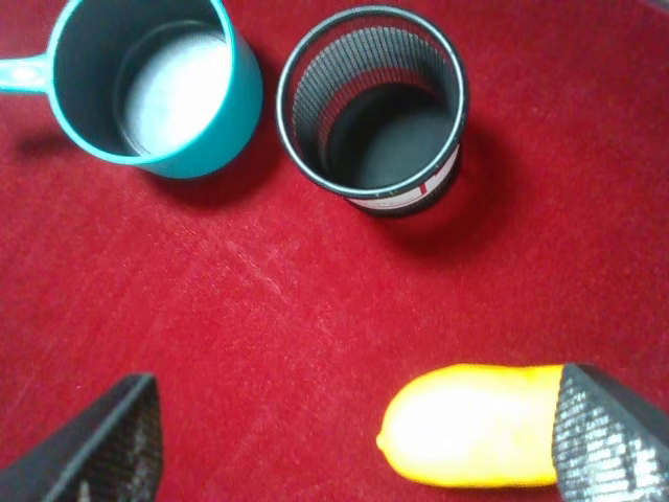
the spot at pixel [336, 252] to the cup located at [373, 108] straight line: 8.8 centimeters
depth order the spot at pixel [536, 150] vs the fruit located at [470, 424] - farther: the spot at pixel [536, 150]
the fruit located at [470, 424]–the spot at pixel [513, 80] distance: 19.4 centimeters
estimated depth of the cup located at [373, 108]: 37.6 centimeters
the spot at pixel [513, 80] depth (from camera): 36.7 centimeters
